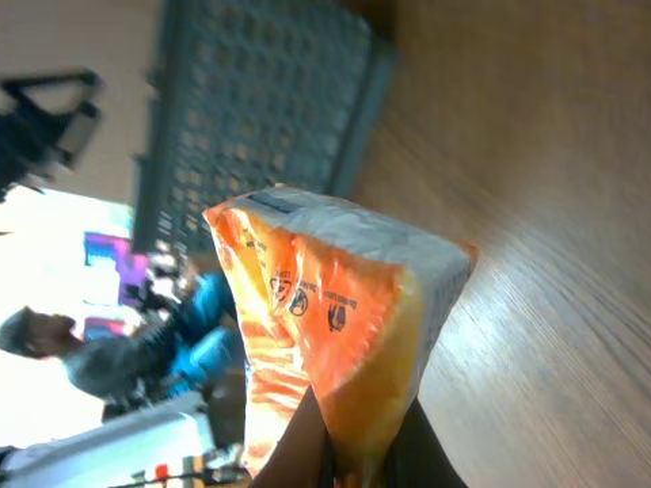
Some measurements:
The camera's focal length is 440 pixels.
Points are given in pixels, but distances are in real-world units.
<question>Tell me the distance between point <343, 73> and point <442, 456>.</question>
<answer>I'd say 54.9 cm.</answer>
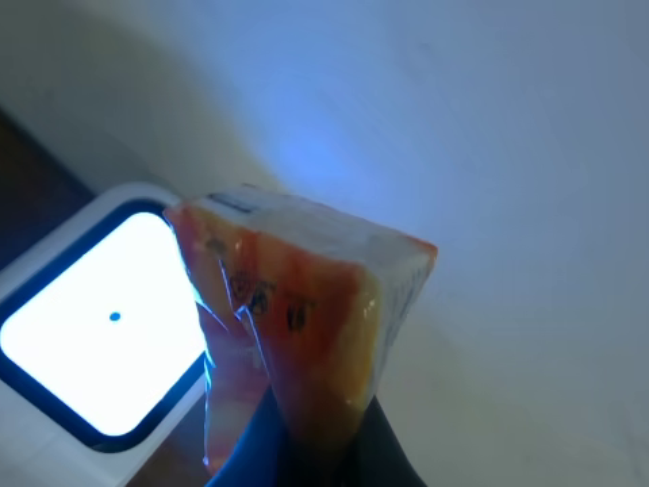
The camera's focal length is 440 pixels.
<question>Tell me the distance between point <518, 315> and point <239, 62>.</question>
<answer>I'd say 17.3 cm.</answer>
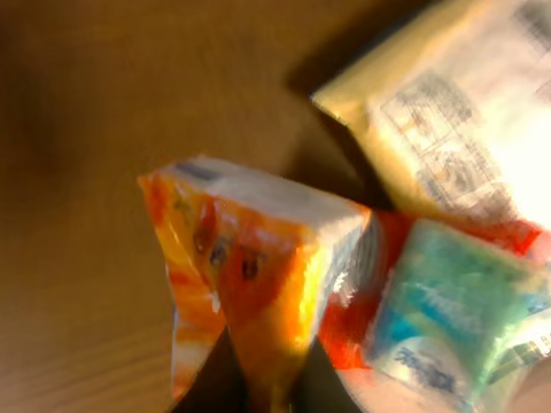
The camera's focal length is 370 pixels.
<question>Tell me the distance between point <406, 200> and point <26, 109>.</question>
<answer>I'd say 19.0 cm.</answer>
